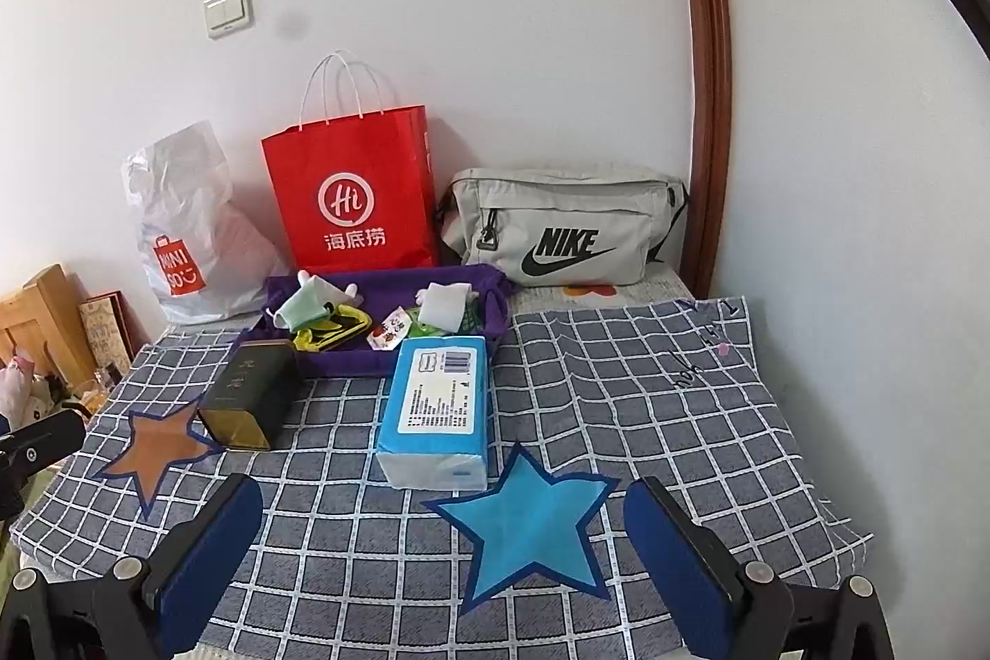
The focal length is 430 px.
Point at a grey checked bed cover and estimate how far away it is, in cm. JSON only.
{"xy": [352, 576], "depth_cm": 30.5}
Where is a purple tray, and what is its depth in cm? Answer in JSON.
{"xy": [383, 291], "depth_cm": 64.7}
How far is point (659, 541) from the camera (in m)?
0.087
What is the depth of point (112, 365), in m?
0.730
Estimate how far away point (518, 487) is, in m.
0.358
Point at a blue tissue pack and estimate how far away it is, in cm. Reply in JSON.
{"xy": [433, 435], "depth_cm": 34.7}
